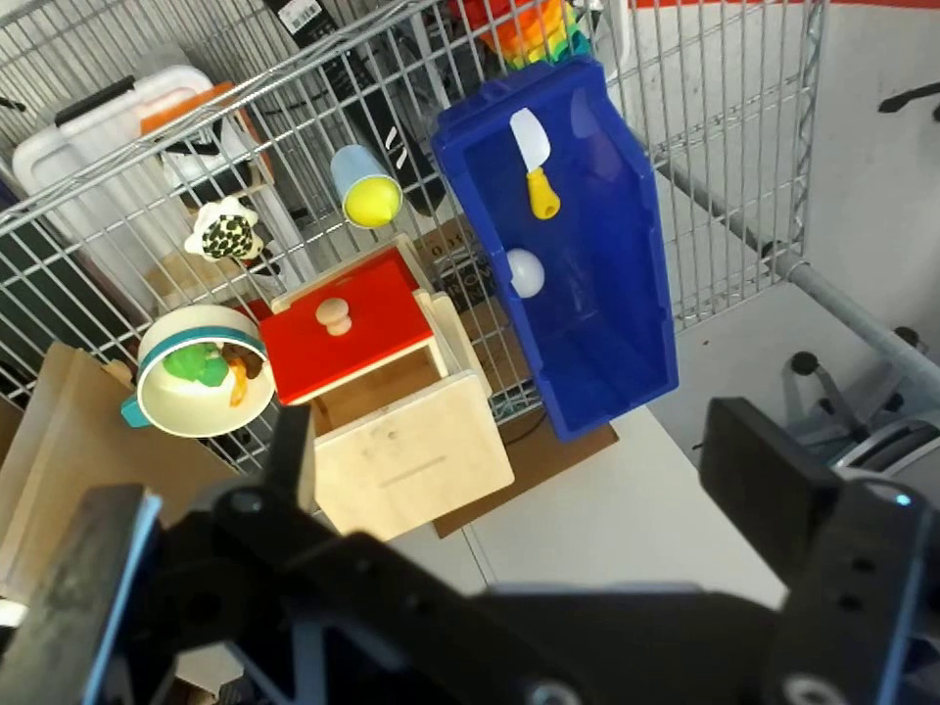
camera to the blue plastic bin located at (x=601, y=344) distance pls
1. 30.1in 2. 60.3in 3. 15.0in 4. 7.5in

1

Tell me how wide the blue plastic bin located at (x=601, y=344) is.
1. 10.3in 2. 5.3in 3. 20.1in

2

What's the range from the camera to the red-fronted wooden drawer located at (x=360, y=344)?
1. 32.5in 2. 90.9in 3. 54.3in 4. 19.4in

4

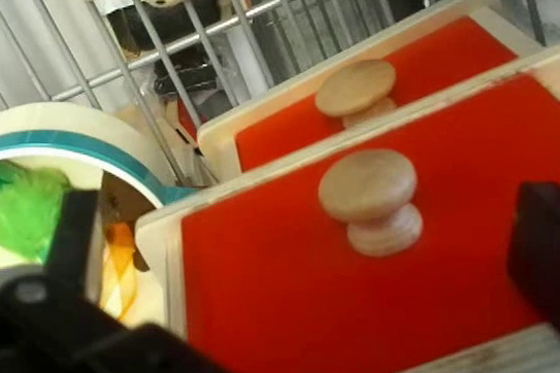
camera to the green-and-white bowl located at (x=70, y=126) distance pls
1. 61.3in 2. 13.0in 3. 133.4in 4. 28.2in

2

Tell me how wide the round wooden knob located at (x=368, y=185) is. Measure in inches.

0.9in

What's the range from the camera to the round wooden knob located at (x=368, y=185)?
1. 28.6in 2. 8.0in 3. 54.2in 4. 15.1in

2

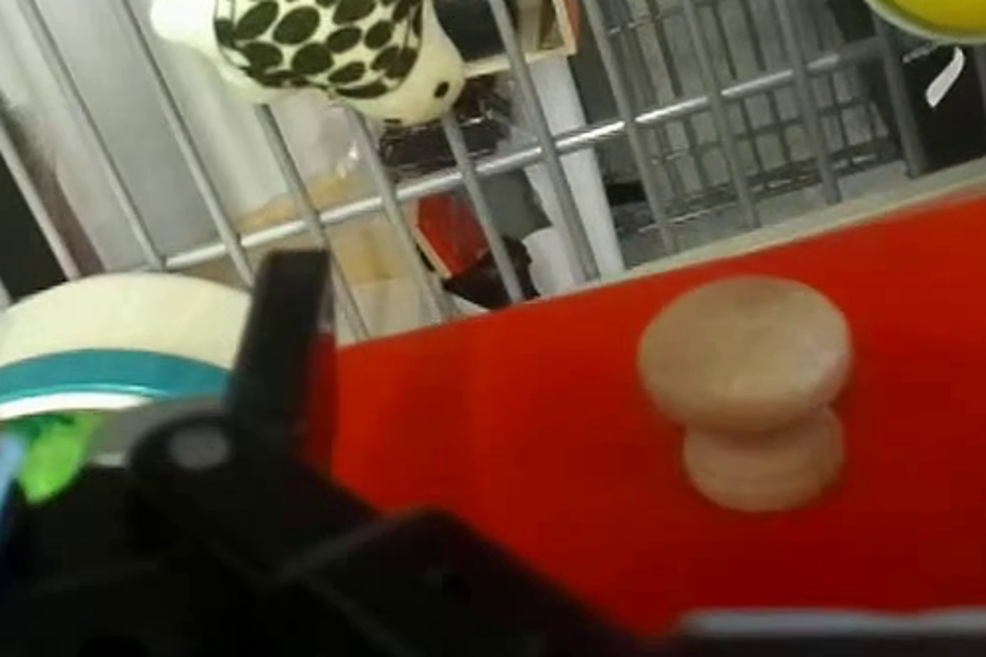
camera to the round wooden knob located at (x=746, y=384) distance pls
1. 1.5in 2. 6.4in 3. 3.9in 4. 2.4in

2

